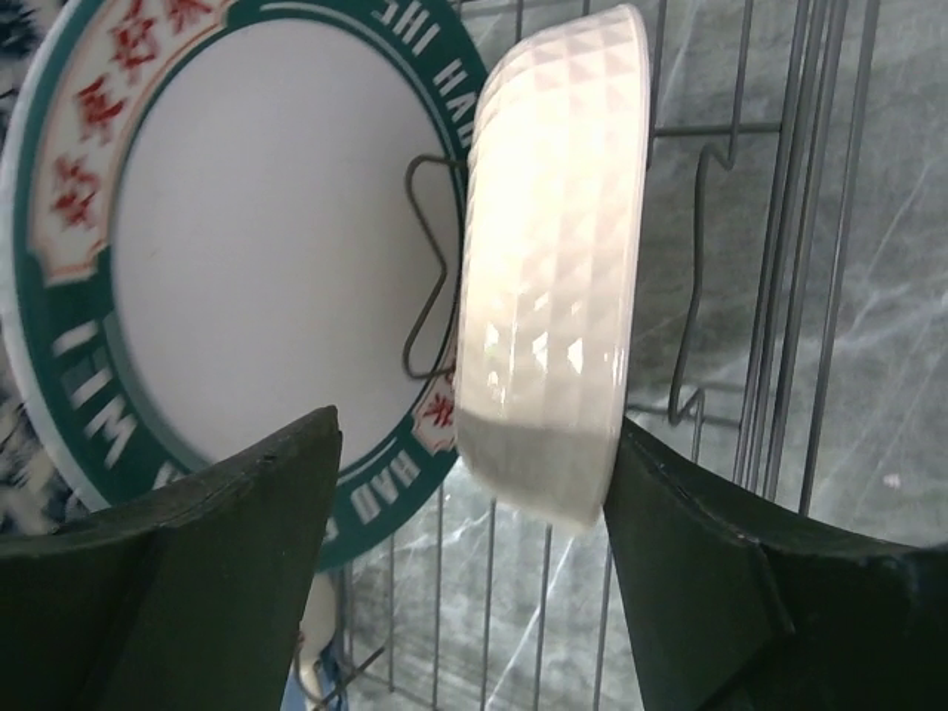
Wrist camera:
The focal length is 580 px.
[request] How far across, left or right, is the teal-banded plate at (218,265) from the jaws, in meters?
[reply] 0.068 m to the left
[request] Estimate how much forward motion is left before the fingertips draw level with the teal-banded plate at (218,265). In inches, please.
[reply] 1.5 in
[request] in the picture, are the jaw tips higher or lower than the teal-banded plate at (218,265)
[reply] lower
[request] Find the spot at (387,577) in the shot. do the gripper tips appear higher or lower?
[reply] higher
